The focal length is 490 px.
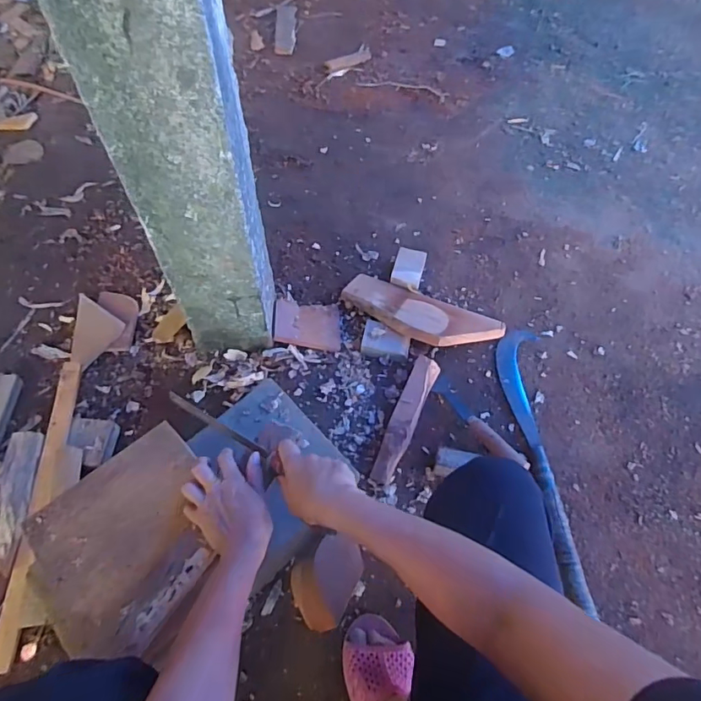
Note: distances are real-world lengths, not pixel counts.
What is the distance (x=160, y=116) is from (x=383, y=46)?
1.452 m

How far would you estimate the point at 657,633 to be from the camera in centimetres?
80.9

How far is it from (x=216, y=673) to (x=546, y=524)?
40.0cm

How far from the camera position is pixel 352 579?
2.496 ft

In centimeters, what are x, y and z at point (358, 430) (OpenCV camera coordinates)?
(1.6, 15.8, 96.3)

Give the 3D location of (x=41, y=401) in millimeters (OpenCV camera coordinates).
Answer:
(-634, 105, 1001)

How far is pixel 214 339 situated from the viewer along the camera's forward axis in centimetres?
98.5

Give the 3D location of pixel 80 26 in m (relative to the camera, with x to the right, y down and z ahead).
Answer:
(-0.258, -0.310, 0.467)

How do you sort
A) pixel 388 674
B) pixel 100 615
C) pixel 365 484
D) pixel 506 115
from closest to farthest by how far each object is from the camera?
pixel 100 615 → pixel 388 674 → pixel 365 484 → pixel 506 115

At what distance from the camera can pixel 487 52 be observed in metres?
1.706

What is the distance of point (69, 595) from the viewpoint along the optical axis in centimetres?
61.0

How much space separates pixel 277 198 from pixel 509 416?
79.8 centimetres

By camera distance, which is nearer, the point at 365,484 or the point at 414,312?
the point at 365,484

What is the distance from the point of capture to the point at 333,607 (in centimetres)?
73.3

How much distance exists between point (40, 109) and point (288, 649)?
5.395 feet

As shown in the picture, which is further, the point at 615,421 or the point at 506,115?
the point at 506,115

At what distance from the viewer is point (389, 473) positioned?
2.963 feet

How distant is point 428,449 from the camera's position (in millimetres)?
947

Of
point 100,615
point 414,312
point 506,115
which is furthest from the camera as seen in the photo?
point 506,115

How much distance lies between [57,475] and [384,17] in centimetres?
187.6

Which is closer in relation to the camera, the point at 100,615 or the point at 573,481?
the point at 100,615

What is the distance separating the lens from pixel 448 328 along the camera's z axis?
3.365 feet

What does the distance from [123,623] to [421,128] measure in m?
1.425
